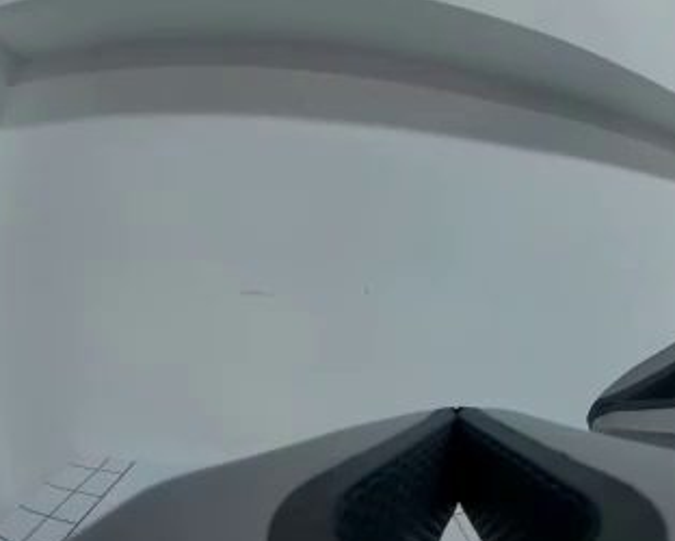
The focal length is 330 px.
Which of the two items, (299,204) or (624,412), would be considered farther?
(299,204)

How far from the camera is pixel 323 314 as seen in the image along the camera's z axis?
542 mm

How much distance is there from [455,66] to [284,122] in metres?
0.332

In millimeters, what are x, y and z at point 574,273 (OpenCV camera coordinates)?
(478, 11, 548)

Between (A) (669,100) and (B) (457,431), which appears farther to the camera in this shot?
(A) (669,100)

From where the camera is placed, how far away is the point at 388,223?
0.544 meters

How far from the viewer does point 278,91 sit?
542mm

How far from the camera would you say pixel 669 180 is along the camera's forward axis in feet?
1.807

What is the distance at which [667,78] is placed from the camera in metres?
0.379

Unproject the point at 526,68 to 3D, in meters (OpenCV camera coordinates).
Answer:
(0.332, -0.397, 0.484)

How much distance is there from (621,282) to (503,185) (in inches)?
15.15

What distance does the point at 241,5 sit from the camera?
1.460 feet

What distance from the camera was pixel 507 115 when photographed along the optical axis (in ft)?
1.792

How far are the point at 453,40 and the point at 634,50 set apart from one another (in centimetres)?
38.5

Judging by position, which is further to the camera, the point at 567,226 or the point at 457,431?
the point at 567,226

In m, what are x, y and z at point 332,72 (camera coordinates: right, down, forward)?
(-0.028, -0.346, 0.542)

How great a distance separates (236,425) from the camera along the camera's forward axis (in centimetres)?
53.8

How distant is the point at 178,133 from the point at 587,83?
779 mm

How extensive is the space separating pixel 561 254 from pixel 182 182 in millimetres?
705

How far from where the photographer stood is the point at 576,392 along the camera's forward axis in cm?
54.8

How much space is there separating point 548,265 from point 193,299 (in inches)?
25.11
